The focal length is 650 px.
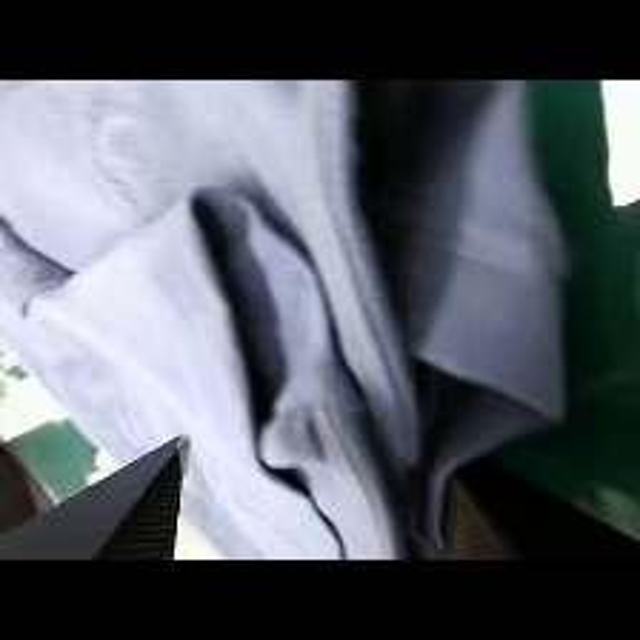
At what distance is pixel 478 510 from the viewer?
0.137 meters

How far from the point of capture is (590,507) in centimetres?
13.4

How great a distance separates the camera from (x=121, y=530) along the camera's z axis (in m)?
0.125

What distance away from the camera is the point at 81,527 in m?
0.116

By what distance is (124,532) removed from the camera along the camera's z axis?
12.6 centimetres
